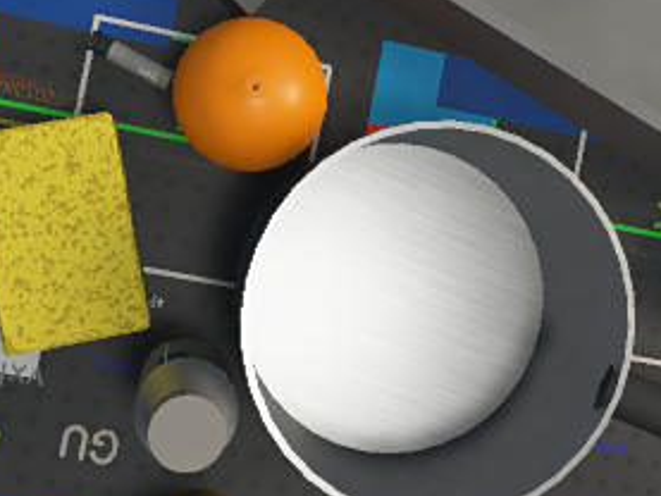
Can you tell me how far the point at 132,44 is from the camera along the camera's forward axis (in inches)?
18.43

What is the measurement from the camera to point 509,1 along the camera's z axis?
1.621 ft

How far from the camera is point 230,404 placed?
40.3cm

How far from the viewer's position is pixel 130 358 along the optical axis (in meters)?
0.48

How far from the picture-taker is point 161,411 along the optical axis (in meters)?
0.37

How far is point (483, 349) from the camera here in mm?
503

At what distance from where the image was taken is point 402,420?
0.50m

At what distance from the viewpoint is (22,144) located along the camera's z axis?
0.43 m
